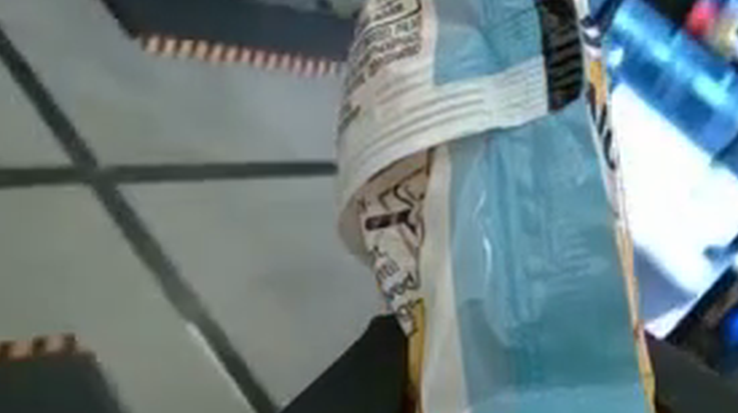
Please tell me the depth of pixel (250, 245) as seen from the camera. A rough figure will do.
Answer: Roughly 2193 mm.
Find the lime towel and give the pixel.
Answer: I can't tell, because I don't see any lime towel.
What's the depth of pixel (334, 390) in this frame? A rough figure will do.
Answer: It's about 84 mm away.
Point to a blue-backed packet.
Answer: (500, 258)
